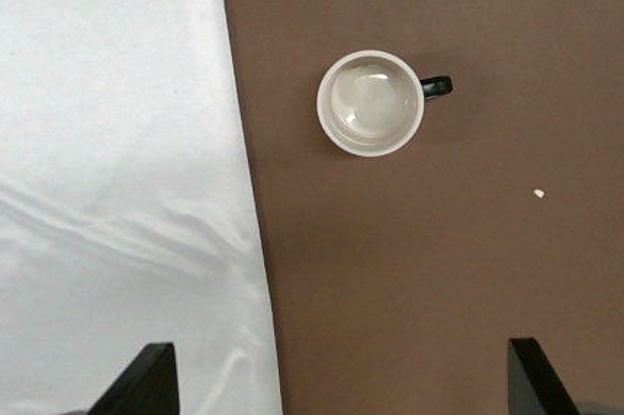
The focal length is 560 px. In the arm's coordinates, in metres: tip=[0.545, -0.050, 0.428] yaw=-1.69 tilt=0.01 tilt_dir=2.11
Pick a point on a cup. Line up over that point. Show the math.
Cup: at (372, 97)
Going straight down, the gripper lands at: (370, 151)
Gap right in the picture ≈ 0.002 m
Gap up in the picture ≈ 0.056 m
Picture right, in the arm's axes = (cos(yaw), sin(yaw)) = (cos(-1.69), sin(-1.69)) = (-0.119, -0.993)
Picture up, in the arm's axes = (-sin(yaw), cos(yaw)) = (0.993, -0.119)
Move = gap right · picture right + gap up · picture up = 0.002 · (-0.119, -0.993) + 0.056 · (0.993, -0.119) = (0.055, -0.009) m
New position = tip + move = (0.545, -0.050) + (0.055, -0.009) = (0.600, -0.059) m
Length of the move = √(0.055² + (-0.009)²) = 0.056 m
Lined up before moving (within 0.02 m)? 0.056 ≥ 0.02, so no
